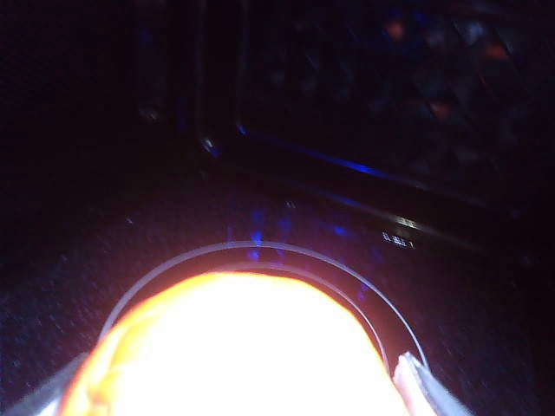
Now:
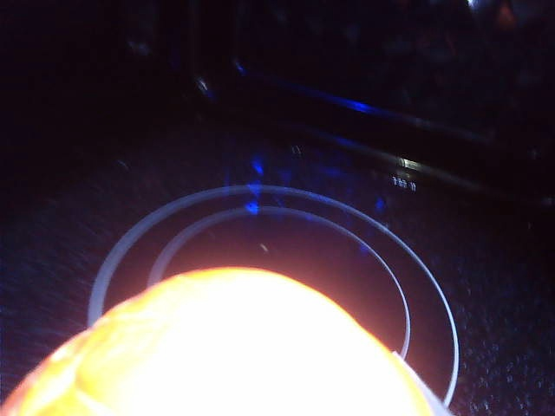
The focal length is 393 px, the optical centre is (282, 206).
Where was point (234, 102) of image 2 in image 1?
[237, 159]
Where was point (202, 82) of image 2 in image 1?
[207, 141]
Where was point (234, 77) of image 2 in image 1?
[237, 136]
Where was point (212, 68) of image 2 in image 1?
[217, 128]
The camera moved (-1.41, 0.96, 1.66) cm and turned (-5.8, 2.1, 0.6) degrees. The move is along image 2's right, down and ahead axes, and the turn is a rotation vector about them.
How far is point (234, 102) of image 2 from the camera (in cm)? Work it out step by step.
In image 1: (237, 159)
Lens distortion: small
With the camera's turn undone = (237, 159) rotated by (5.8, -2.1, -0.6) degrees = (221, 118)
Parallax in y = 118 − 102 = 16 px
Pixels from centre = 118 − 206 = -88 px
Depth = (focal length × move down − pixels from centre × move ahead) ÷ parallax = (393 × 0.96 − (-88) × 1.66) ÷ 16 = (377.28 − (-146.08)) ÷ 16 = 523.36 ÷ 16 = 32.7 cm
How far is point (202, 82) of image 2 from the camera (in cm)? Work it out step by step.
In image 1: (207, 141)
Lens distortion: small
With the camera's turn undone = (207, 141) rotated by (5.8, -2.1, -0.6) degrees = (189, 99)
Parallax in y = 99 − 82 = 17 px
Pixels from centre = 99 − 206 = -107 px
Depth = (focal length × move down − pixels from centre × move ahead) ÷ parallax = (393 × 0.96 − (-107) × 1.66) ÷ 17 = (377.28 − (-177.62)) ÷ 17 = 554.9 ÷ 17 = 32.6 cm
